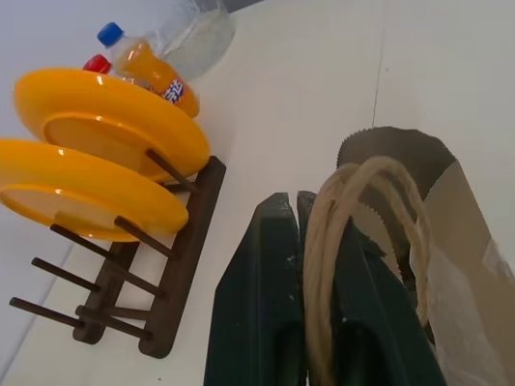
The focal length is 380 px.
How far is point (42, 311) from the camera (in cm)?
34.4
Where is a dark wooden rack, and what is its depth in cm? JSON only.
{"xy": [181, 259], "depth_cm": 36.0}
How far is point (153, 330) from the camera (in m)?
0.327
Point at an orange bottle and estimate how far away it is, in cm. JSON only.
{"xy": [131, 56], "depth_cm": 43.7}
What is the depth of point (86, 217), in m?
0.331
